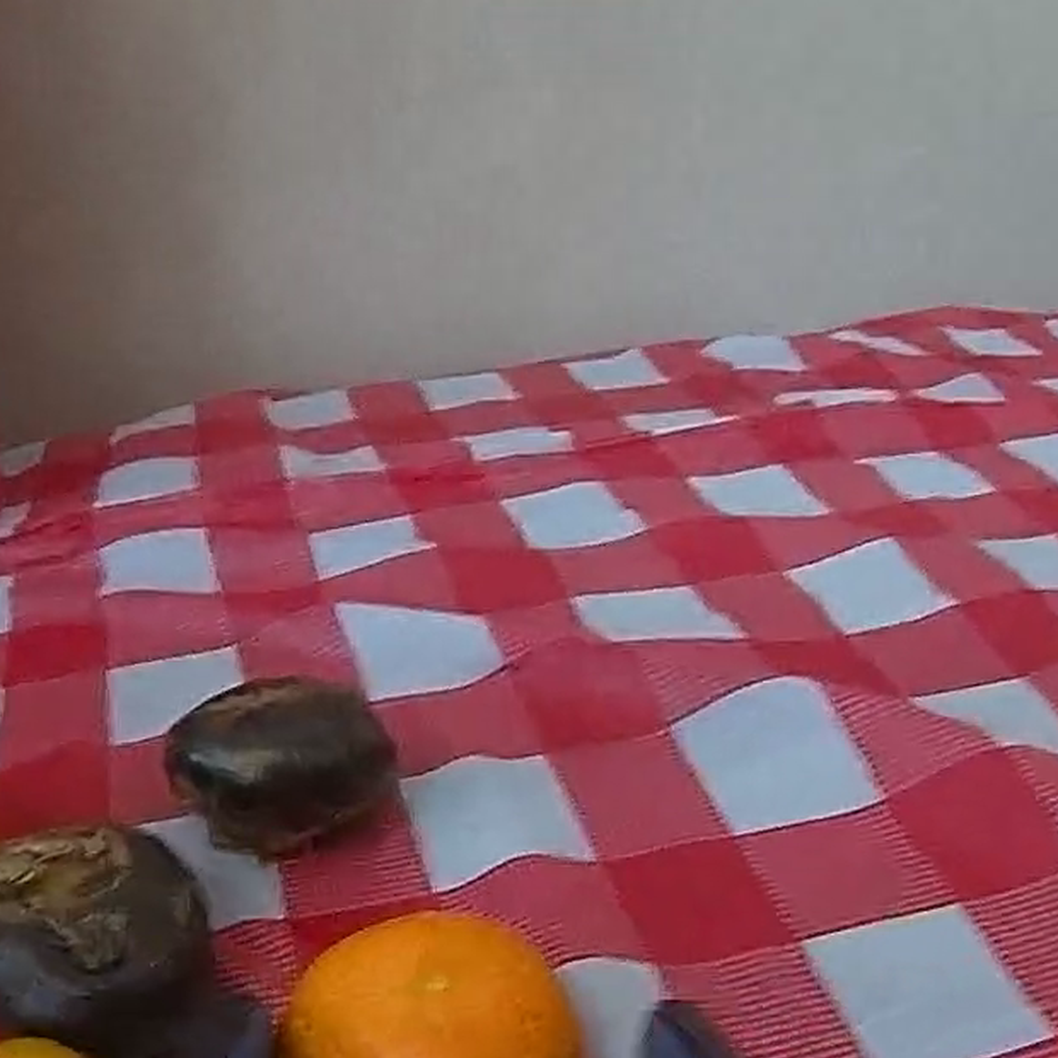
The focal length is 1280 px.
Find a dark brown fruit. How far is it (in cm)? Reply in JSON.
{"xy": [287, 763], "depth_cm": 21.4}
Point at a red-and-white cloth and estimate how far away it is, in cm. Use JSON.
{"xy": [1026, 717], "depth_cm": 24.5}
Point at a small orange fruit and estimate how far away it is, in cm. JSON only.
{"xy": [429, 1040], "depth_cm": 14.9}
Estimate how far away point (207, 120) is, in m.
0.410
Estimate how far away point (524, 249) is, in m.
0.462
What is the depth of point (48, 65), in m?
0.386
